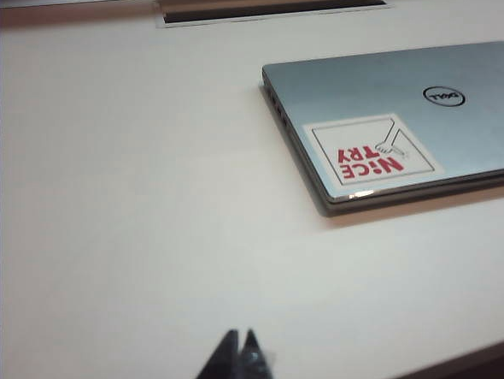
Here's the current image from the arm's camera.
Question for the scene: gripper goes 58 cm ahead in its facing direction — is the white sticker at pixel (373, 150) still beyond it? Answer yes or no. No.
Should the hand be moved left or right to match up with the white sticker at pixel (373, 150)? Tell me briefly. Right, that's it.
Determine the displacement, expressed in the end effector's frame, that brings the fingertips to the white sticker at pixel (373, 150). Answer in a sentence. Move 8.5 cm right, 4.8 cm down and 23.2 cm forward.
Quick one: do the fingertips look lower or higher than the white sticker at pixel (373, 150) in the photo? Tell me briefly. In the photo, the fingertips appear lower than the white sticker at pixel (373, 150).
